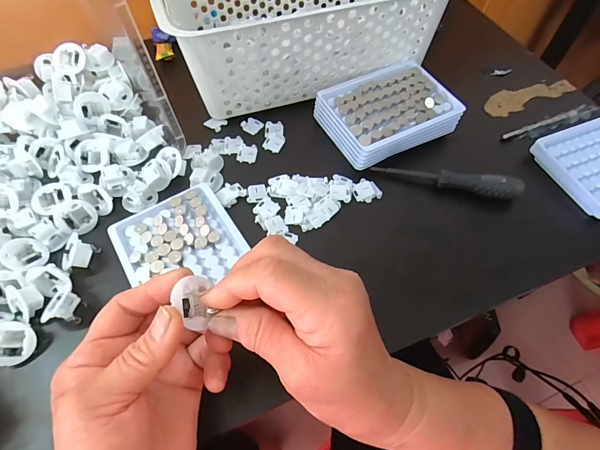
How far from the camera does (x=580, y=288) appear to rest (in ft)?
3.77

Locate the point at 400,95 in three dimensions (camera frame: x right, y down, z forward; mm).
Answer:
(109, -140, 378)

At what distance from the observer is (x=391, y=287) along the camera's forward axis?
11.64 inches

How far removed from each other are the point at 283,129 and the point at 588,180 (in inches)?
12.30

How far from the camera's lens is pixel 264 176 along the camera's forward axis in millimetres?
364

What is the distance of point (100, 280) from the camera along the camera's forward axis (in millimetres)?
318

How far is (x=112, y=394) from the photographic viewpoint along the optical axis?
179 mm

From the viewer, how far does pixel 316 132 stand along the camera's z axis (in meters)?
0.40

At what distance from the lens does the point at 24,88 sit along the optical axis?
0.37 metres

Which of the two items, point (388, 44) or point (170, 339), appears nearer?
point (170, 339)

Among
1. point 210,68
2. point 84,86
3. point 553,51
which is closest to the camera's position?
point 210,68

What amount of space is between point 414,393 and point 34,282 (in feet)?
1.00

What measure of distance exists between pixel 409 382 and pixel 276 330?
9.0 cm

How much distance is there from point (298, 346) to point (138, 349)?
0.283 ft

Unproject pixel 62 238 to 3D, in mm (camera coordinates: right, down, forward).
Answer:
(-216, 13, 328)

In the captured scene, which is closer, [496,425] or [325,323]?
[325,323]

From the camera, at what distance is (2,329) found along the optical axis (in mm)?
272

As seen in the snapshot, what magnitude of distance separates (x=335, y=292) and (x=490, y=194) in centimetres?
23.9

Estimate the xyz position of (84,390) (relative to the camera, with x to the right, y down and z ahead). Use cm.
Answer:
(-10.8, 8.3, 17.9)

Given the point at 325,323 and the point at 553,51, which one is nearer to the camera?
the point at 325,323

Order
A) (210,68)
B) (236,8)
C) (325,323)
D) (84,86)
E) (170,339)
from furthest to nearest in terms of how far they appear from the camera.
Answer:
(84,86), (210,68), (236,8), (170,339), (325,323)

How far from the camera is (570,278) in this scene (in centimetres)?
114.6

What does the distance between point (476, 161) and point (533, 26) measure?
1.962ft
